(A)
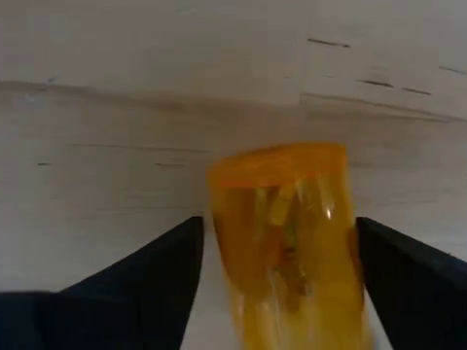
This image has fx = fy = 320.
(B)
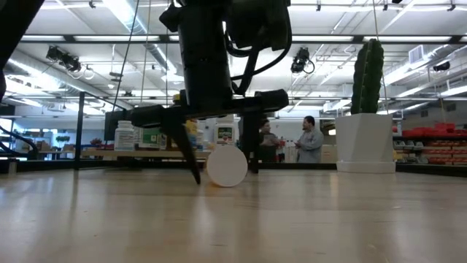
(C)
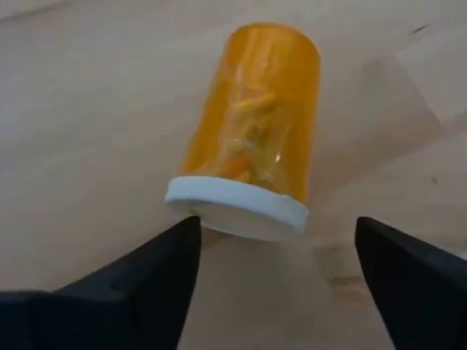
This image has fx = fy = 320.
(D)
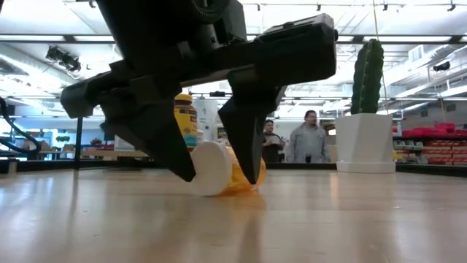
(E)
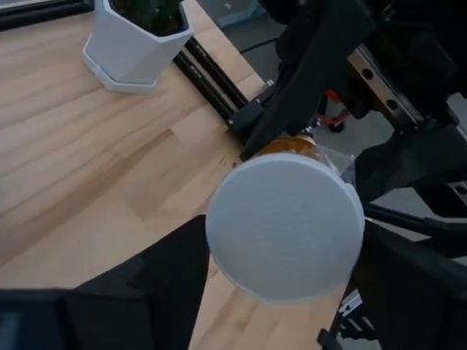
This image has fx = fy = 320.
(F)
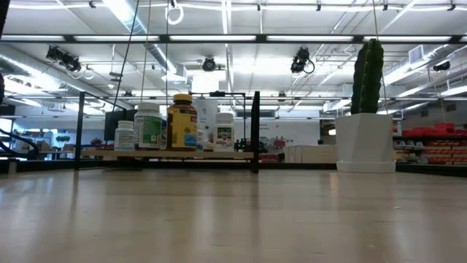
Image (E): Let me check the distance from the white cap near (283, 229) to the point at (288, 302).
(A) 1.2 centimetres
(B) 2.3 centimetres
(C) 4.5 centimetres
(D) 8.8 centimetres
B
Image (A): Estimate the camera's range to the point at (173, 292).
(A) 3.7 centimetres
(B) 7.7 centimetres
B
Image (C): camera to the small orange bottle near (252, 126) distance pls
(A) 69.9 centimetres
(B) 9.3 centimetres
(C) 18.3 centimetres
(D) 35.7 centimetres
B
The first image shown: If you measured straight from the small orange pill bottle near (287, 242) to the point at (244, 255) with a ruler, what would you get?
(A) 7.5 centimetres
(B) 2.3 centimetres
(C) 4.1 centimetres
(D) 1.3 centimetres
D
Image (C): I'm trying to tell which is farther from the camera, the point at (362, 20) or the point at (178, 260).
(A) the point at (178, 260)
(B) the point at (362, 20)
B
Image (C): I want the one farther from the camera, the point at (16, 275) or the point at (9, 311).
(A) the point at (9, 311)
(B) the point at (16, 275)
B
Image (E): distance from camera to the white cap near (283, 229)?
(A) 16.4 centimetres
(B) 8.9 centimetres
B
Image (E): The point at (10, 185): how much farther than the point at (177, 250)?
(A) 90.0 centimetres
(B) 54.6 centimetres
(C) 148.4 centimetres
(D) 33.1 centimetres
D
